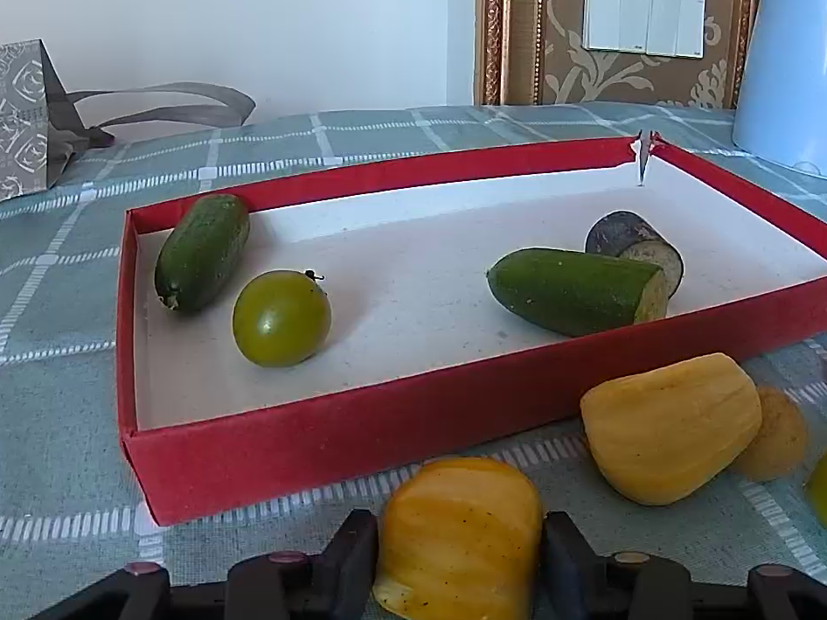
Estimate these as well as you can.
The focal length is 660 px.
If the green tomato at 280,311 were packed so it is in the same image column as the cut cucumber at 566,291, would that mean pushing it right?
Yes
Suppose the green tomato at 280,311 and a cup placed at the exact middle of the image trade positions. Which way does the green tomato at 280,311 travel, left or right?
Right
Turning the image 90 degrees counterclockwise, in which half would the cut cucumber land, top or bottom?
Top
